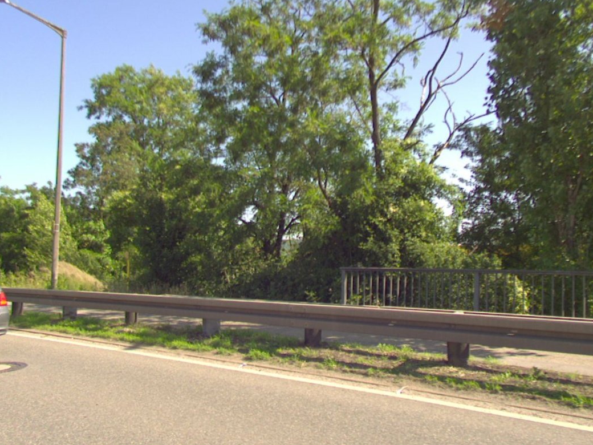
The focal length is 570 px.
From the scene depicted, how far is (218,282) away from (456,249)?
5.67 meters

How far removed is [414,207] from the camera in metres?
11.1

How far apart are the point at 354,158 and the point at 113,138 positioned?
23.1 meters

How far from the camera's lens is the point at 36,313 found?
289 inches

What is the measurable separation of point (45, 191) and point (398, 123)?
24.2 meters

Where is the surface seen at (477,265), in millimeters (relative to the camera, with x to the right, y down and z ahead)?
(3003, 692, 9637)

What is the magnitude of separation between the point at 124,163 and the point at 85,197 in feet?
9.31

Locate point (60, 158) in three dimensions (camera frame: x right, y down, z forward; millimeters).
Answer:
(-7610, -2010, 17965)

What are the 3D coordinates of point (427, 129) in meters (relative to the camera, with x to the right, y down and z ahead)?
(2.92, -2.00, 13.05)

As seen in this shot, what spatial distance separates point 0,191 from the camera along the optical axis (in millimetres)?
47993

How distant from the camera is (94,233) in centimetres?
2810

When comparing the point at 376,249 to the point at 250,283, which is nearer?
the point at 376,249

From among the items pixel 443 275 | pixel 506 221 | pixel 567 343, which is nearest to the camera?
pixel 567 343

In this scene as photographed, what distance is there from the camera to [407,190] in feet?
39.9

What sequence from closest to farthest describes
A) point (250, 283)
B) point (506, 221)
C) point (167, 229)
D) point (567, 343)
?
point (567, 343) → point (250, 283) → point (167, 229) → point (506, 221)

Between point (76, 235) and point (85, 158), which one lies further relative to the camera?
point (85, 158)

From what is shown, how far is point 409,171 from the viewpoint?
1202 cm

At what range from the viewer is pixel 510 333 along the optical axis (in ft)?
18.5

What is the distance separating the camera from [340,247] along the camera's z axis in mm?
12337

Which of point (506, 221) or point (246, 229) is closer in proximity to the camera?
point (246, 229)

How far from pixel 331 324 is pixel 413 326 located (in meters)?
1.06

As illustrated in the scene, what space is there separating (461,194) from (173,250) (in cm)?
749

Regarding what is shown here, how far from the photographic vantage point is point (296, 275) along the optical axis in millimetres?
13037
